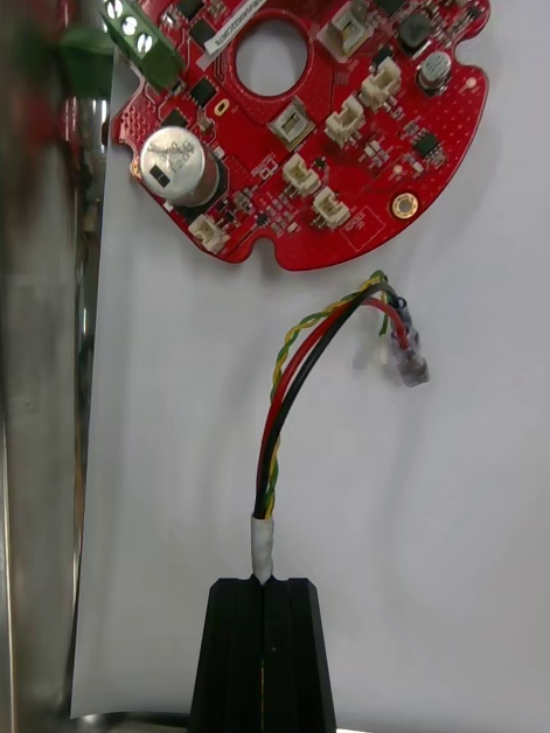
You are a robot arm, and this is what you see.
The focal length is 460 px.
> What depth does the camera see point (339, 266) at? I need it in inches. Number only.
5.3
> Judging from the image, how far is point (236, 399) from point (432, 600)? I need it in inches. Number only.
4.1
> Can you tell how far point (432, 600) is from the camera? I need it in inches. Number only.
6.5
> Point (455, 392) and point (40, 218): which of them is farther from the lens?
point (455, 392)
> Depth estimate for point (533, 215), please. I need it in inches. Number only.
5.2
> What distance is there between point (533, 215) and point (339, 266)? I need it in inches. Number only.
2.2
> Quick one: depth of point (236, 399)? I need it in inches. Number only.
5.7
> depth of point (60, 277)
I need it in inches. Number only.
4.9
